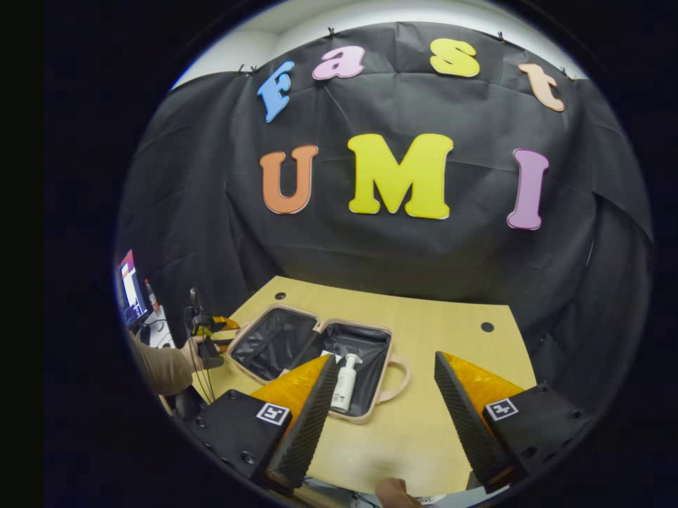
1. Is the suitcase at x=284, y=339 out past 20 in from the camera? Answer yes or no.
yes
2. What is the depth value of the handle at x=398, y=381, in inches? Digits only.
19.8
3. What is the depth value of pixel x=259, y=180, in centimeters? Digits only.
98.4
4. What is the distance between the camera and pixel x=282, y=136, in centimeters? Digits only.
85.0
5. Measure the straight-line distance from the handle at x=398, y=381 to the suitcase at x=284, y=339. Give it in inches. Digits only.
13.9
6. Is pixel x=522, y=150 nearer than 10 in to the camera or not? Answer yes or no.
no
